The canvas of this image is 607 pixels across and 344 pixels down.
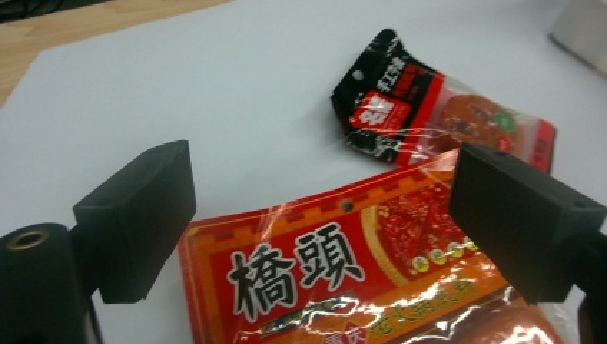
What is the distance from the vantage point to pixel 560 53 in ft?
0.99

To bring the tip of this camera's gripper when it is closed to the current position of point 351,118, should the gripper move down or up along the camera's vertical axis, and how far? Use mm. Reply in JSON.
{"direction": "up", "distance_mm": 32}

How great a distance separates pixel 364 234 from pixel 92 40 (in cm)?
25.0

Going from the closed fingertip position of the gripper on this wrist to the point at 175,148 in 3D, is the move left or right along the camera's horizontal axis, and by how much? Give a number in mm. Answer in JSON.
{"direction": "left", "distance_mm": 38}

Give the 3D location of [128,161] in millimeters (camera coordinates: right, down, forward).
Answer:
(-106, -7, 187)

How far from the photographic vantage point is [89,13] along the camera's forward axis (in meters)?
0.27

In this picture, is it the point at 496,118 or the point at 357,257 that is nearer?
the point at 357,257

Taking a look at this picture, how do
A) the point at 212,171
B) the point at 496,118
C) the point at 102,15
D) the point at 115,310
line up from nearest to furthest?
the point at 115,310 → the point at 212,171 → the point at 496,118 → the point at 102,15

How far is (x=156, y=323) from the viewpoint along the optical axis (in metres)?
0.14

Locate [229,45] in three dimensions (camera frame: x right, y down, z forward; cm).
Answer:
(-6.1, -10.4, 25.5)

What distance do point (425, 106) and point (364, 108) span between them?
0.04m

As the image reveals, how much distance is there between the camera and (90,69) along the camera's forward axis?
22.4 centimetres

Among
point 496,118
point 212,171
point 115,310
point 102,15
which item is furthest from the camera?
point 102,15

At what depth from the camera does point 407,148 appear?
20.0 centimetres

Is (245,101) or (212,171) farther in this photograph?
(245,101)

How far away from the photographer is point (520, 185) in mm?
60

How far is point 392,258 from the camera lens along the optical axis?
165mm

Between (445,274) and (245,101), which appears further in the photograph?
(245,101)

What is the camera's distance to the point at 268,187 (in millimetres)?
189

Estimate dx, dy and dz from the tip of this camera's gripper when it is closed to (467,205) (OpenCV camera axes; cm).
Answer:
(3.5, 1.3, -3.2)

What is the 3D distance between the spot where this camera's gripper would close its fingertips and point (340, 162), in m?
0.10

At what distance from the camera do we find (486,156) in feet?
0.24

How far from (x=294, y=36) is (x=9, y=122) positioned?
0.21 meters

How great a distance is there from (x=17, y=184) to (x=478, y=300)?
253 millimetres

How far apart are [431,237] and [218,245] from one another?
11.5cm

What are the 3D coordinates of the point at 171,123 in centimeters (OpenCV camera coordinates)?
(-8.8, -3.2, 20.6)

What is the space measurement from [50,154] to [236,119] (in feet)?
0.37
